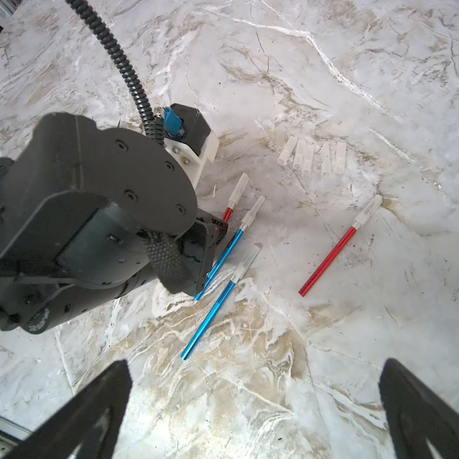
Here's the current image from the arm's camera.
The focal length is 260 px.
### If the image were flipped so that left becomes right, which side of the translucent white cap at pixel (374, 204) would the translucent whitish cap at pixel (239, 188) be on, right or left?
right

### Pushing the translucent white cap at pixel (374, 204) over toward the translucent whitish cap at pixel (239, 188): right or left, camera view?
left

